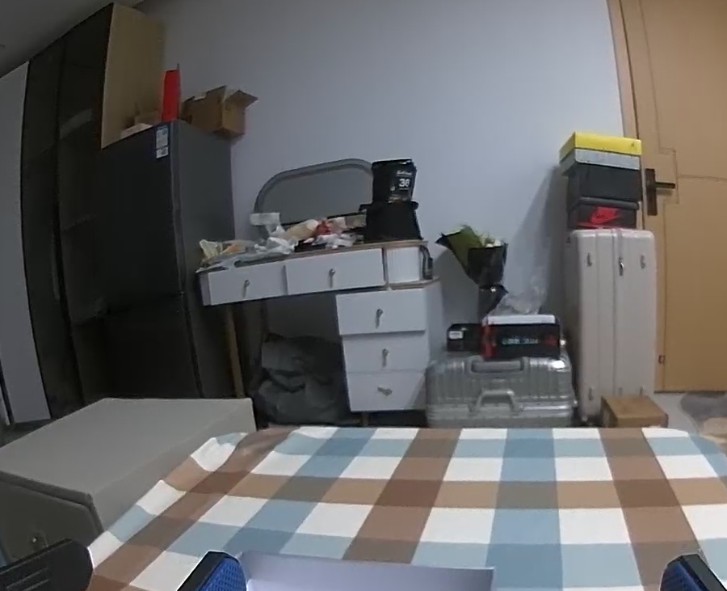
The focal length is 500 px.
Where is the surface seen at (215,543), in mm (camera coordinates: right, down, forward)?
(-157, 233, 436)

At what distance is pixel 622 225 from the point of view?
1.617 m

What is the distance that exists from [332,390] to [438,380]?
25.38 inches

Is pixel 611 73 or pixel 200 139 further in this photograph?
pixel 200 139

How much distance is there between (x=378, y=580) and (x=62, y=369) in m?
2.781

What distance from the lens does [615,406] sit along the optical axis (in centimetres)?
141.4

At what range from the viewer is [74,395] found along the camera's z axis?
244.3cm

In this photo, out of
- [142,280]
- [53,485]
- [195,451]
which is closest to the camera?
[53,485]

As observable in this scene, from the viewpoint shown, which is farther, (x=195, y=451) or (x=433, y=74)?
(x=433, y=74)

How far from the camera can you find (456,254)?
6.493ft

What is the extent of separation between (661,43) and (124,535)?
100.35 inches

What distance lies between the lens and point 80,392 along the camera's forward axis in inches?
95.41

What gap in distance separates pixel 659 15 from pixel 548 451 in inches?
90.19

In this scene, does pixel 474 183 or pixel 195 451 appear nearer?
pixel 195 451

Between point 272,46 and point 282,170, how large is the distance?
70.4 cm

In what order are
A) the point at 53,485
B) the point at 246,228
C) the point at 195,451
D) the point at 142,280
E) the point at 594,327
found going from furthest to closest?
the point at 246,228 > the point at 142,280 > the point at 594,327 > the point at 195,451 > the point at 53,485

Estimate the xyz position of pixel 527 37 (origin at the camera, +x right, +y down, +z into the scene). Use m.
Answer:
(0.670, -1.229, 1.997)

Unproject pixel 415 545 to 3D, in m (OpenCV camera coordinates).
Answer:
(0.042, 0.218, 0.397)

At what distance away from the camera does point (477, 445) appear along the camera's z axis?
1.997ft

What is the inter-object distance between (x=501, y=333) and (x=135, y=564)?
1276 mm

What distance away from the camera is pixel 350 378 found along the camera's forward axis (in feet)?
6.233

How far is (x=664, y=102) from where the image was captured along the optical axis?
1842mm

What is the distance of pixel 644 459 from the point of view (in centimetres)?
49.3
